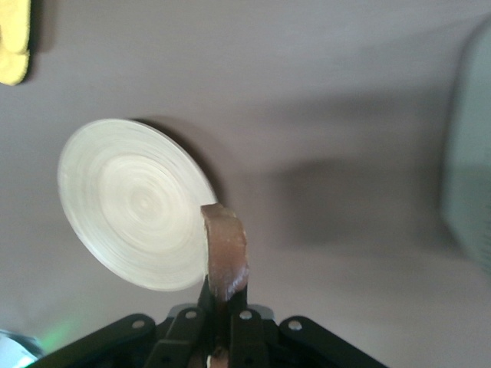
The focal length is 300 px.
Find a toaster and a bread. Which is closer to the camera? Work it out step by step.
Toaster: pixel (469, 153), depth: about 33.7 cm
Bread: pixel (224, 261), depth: about 13.1 cm
Comparison: 13.1 < 33.7
Answer: bread
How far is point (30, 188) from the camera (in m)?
0.599
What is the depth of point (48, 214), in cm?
60.9
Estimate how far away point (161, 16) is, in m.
0.392
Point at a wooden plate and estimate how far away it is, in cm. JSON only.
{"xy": [134, 202], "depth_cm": 51.5}
